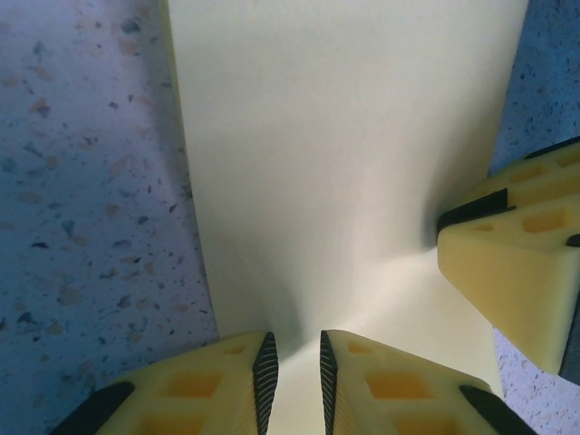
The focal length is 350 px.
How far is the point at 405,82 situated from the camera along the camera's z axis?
0.313 feet

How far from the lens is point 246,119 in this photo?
0.08 m

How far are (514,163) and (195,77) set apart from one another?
0.11m

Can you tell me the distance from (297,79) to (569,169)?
80 mm

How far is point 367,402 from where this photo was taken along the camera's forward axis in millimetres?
57

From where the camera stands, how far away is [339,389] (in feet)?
0.21

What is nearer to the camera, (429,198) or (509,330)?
(509,330)

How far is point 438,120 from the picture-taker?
0.10m

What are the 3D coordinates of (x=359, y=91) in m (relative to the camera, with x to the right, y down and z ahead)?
(0.017, -0.032, 0.089)

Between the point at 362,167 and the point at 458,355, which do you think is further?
the point at 458,355

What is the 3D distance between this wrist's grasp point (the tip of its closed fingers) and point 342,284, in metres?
0.02

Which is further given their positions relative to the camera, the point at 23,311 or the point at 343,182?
the point at 343,182

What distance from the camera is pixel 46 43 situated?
58 mm

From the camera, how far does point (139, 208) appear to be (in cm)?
7.0

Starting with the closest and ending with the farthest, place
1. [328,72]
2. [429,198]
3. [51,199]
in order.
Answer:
[51,199] < [328,72] < [429,198]

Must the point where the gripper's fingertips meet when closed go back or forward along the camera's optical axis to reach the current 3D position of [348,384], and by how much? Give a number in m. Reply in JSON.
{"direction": "back", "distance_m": 0.031}

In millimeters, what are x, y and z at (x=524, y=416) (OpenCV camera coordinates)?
(122, 104, 182)

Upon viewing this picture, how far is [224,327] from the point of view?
85 millimetres

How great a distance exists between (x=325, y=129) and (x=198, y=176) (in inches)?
1.30

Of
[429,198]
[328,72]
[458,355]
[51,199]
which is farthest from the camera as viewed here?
[458,355]

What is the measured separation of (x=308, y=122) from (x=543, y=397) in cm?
20.8

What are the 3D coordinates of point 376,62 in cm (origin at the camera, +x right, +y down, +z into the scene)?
(2.2, -4.0, 9.0)

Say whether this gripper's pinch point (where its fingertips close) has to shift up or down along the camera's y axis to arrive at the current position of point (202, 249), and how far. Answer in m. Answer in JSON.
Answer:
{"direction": "up", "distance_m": 0.027}

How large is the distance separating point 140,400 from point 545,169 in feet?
0.39

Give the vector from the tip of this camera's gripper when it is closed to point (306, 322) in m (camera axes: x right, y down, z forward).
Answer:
(0.003, -0.005, 0.004)

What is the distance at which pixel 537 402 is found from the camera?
0.19 meters

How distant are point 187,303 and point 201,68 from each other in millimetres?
50
